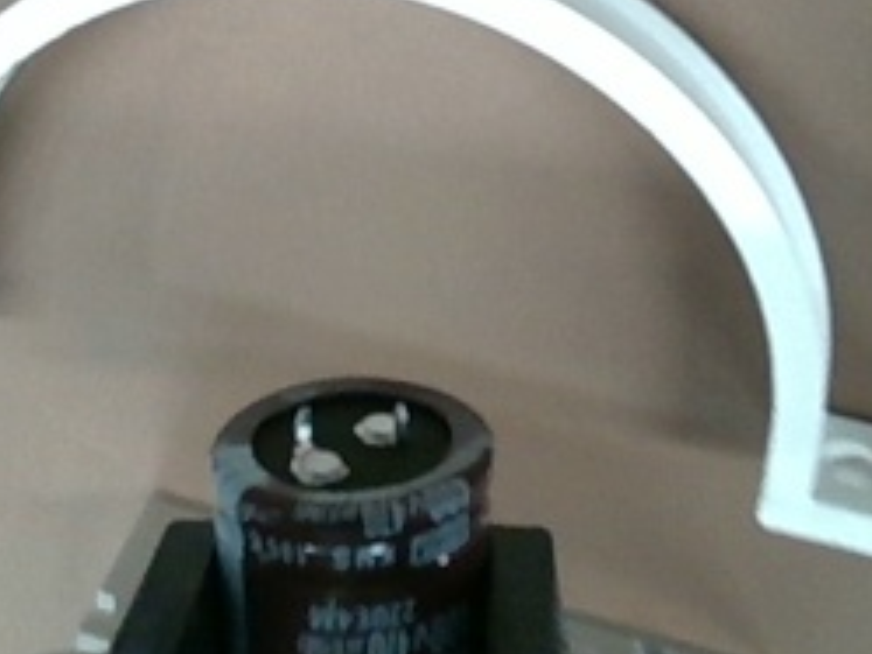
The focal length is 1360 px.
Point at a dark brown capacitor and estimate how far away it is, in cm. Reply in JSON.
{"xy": [351, 480], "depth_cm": 13.8}
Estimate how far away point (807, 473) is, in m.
0.21
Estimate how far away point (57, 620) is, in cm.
29.0
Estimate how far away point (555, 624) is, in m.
0.14
